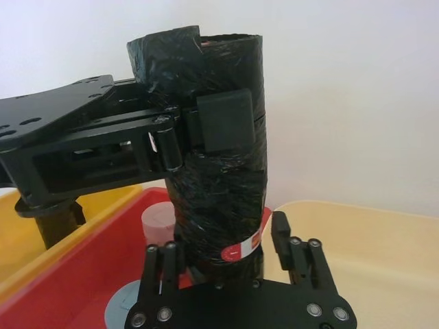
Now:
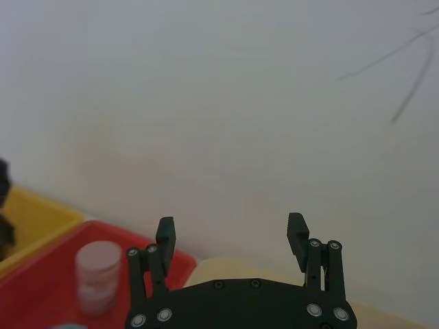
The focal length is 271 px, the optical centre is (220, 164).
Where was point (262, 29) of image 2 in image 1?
out of view
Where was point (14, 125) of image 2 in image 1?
hidden
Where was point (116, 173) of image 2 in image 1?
hidden
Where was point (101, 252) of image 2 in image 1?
[164, 212]
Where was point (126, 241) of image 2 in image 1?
hidden
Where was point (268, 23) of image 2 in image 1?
out of view
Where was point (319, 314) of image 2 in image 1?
on the gripper
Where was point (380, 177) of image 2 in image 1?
out of view
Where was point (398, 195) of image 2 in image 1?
out of view
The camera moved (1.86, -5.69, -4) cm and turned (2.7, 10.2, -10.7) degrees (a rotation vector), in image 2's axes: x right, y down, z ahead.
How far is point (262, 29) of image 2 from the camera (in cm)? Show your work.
Match in image 1: out of view, so can't triangulate
Estimated depth ~ 32.9 cm
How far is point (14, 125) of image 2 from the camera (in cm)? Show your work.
Match in image 1: hidden, so can't triangulate
Estimated depth ~ 52.3 cm
